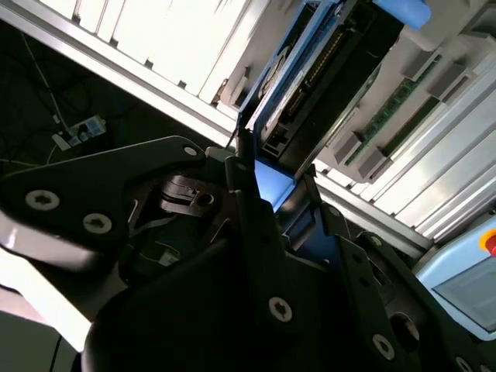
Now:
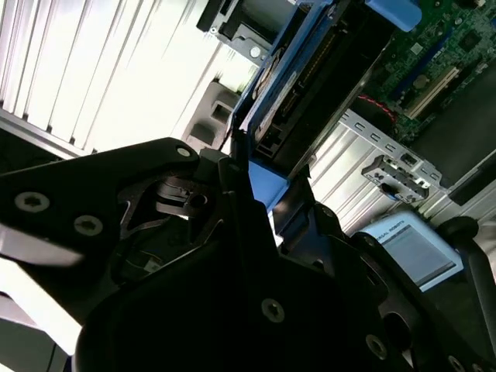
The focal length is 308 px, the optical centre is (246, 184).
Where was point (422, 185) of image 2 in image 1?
out of view
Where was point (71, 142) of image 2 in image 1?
[75, 22]
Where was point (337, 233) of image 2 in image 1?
on the gripper
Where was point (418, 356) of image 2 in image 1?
on the gripper
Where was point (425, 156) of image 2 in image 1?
out of view
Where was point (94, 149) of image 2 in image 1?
[114, 35]
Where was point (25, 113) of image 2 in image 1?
out of view
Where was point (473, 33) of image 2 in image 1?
out of view
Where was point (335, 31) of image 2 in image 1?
moved
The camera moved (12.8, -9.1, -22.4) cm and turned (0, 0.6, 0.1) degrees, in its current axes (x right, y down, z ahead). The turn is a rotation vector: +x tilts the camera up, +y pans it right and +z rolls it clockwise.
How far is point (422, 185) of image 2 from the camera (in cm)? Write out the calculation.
Match in image 1: out of view, so can't triangulate
Estimated depth: about 40.4 cm
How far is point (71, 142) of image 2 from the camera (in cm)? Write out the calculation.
Match in image 1: (75, 22)
Lens distortion: small
Without the rotation = (75, 22) rotated by (0, -0.6, -0.1) degrees = (70, 21)
Parallax in y = 21 - 142 = -121 px
Pixels from centre = 21 - 184 = -163 px
Depth = (focal length * move down - pixels from centre * move ahead) / parallax = (308 * (-9.1) - (-163) * (-22.4)) / (-121) = (-2802.8 - 3651.2) / (-121) = -6454 / (-121) = 53.3 cm
